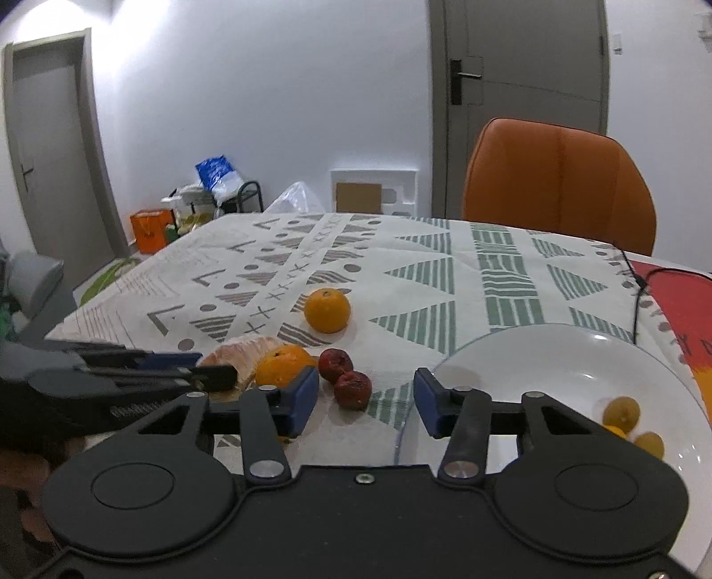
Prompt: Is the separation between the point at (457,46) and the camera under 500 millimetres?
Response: No.

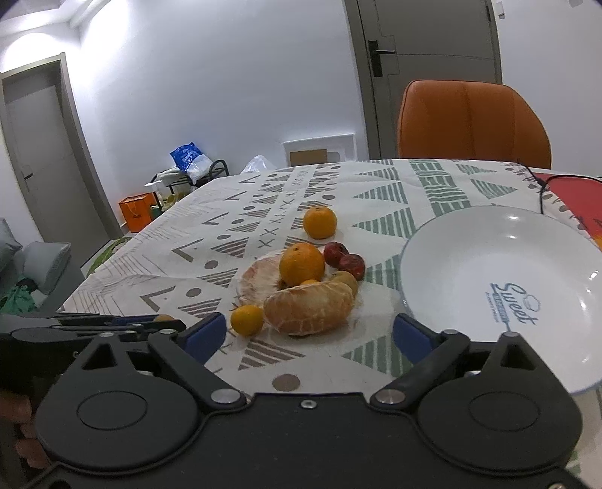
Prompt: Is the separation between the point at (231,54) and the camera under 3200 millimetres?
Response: Yes.

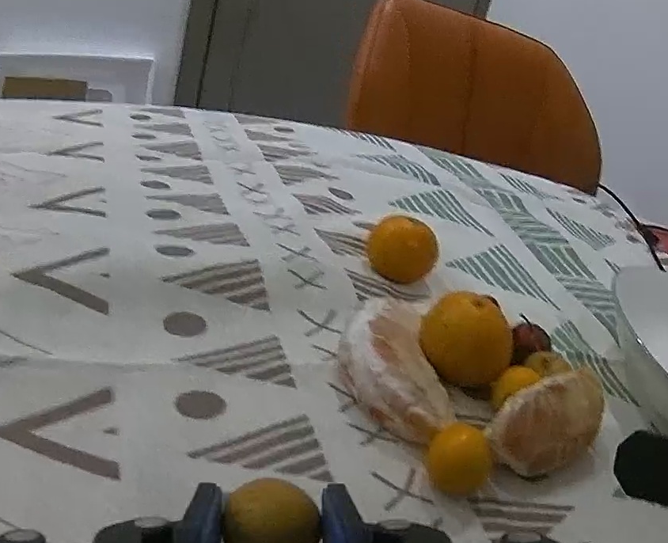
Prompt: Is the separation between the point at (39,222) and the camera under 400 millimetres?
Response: Yes.

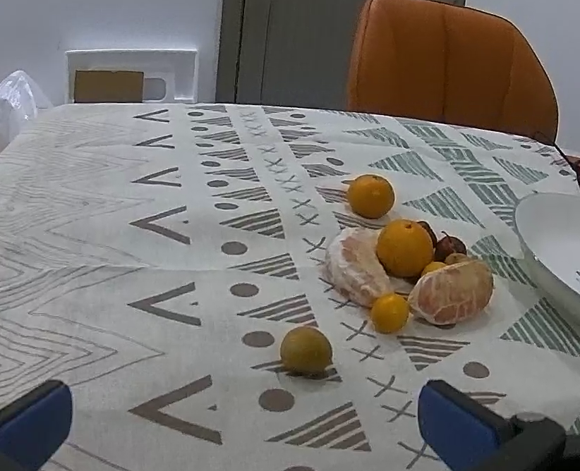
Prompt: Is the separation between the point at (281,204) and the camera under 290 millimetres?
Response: No.

